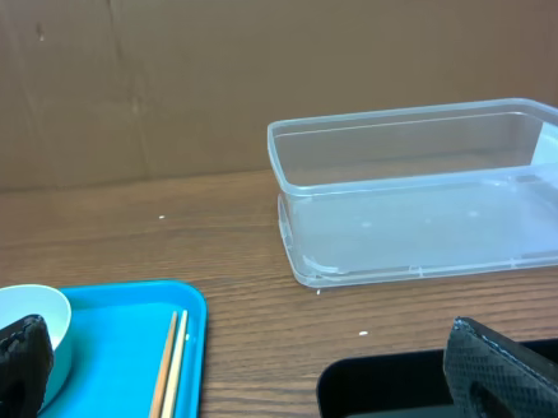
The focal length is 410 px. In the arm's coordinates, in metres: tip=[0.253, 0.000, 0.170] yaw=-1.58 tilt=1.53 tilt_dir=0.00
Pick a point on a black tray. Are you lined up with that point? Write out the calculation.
Black tray: at (393, 385)
Where the gripper would land if it went straight down: below the image
Error right in the image ≈ 0.077 m
Error up in the image ≈ 0.108 m
Image right, in the arm's axes = (cos(yaw), sin(yaw)) = (cos(-1.58), sin(-1.58)) = (-0.009, -1.000)
Image up, in the arm's axes = (-sin(yaw), cos(yaw)) = (1.000, -0.009)
Move = error right × image right + error up × image up = 0.077 × (-0.009, -1.000) + 0.108 × (1.000, -0.009) = (0.107, -0.078) m
Target = tip + move = (0.253, 0.000) + (0.107, -0.078) = (0.360, -0.078) m
Length of the move = √(0.107² + (-0.078)²) = 0.132 m
Lined up (within 0.02 m)? 0.132 ≥ 0.02, so no
